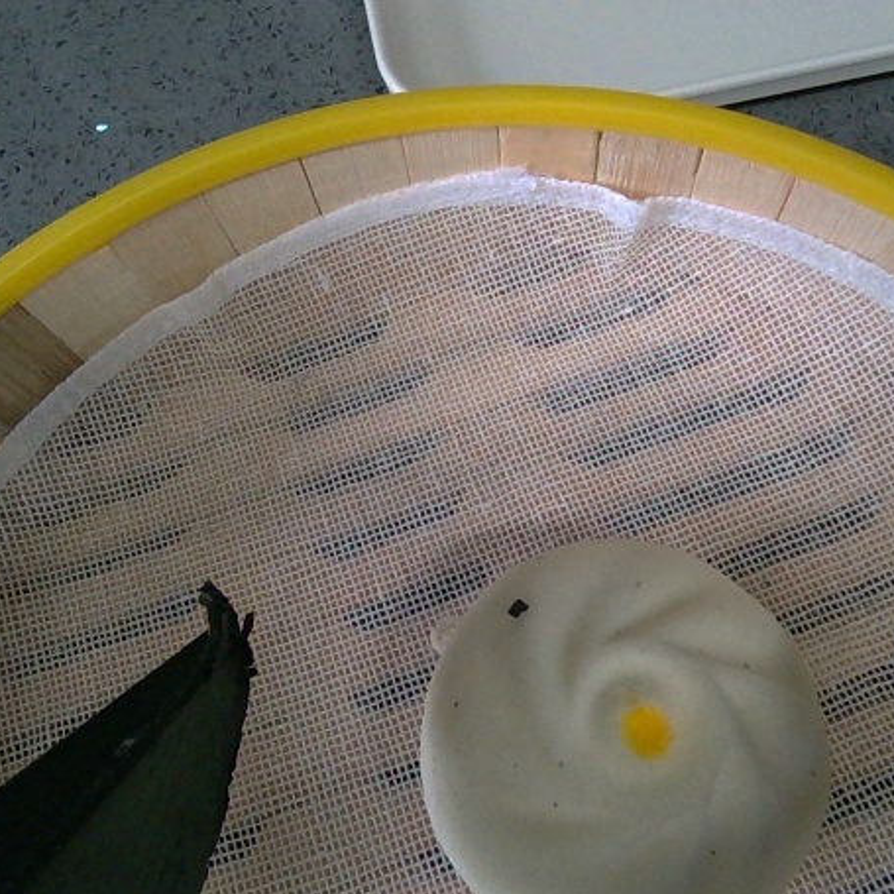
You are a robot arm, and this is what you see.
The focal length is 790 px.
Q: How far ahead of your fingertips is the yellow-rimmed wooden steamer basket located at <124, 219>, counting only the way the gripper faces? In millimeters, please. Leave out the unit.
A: 49
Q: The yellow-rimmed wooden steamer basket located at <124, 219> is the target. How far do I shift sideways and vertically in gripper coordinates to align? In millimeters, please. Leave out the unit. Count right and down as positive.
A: (-67, -44)
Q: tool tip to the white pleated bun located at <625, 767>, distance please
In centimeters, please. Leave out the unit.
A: 1.8
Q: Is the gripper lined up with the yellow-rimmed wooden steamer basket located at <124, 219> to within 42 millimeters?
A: No
